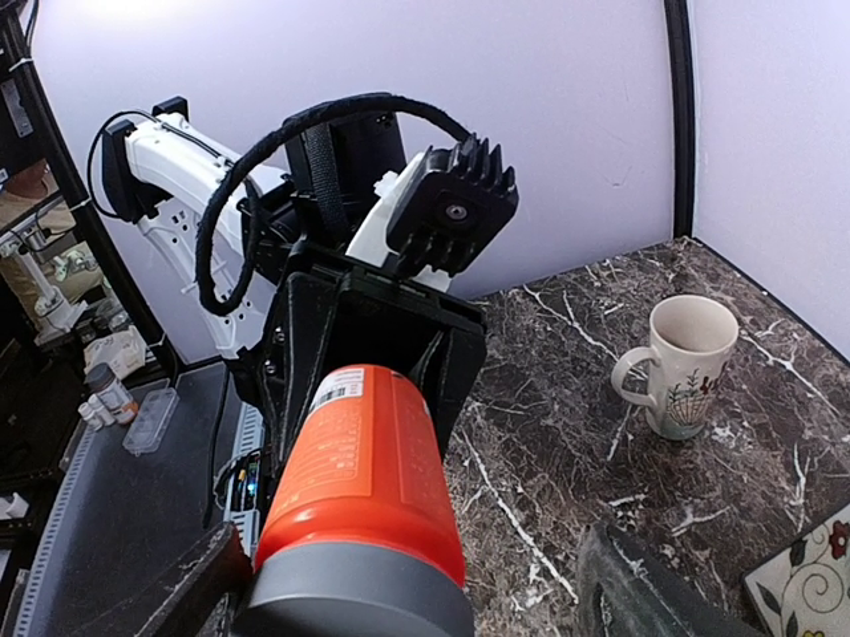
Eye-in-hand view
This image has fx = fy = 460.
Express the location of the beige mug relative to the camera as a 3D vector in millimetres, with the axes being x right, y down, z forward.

(293, 9, 414)

